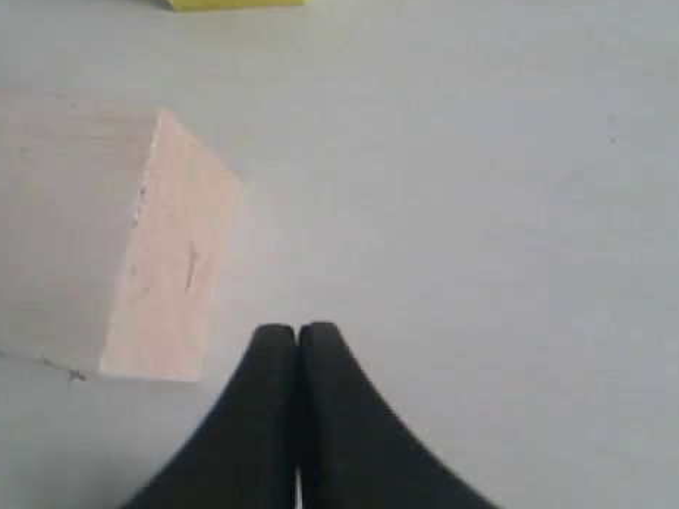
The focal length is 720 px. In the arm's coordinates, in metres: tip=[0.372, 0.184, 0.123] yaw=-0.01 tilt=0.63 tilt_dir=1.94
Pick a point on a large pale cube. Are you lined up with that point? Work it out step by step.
Large pale cube: at (63, 235)
Spot straight below the gripper: (389, 359)
Gap right in the image ~ -0.088 m
Gap up in the image ~ 0.036 m
Image right, in the arm's axes = (cos(yaw), sin(yaw)) = (cos(-0.01), sin(-0.01)) = (1.000, -0.010)
Image up, in the arm's axes = (-sin(yaw), cos(yaw)) = (0.010, 1.000)
Move = gap right * image right + gap up * image up = -0.088 * (1.000, -0.010) + 0.036 * (0.010, 1.000) = (-0.088, 0.037) m
Target = tip + move = (0.372, 0.184) + (-0.088, 0.037) = (0.284, 0.221) m
Length of the move = sqrt((-0.088)**2 + 0.037**2) = 0.095 m
Lined up (within 0.02 m)? 0.095 >= 0.02, so no
